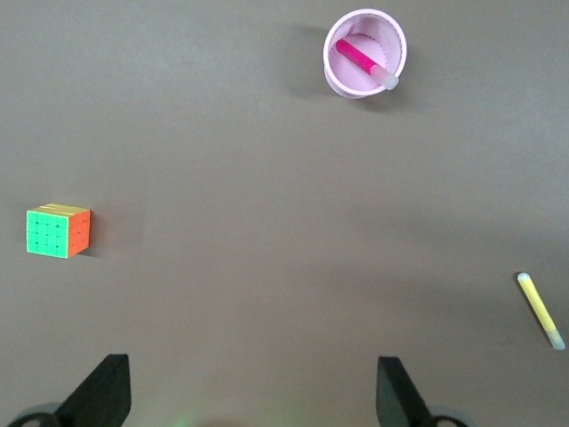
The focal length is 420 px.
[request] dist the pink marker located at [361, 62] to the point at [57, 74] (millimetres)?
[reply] 411
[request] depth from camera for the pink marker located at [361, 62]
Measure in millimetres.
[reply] 497
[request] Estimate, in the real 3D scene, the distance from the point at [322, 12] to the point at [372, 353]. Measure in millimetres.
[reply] 487
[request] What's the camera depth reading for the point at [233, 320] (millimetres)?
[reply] 634
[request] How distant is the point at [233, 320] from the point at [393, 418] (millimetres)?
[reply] 529
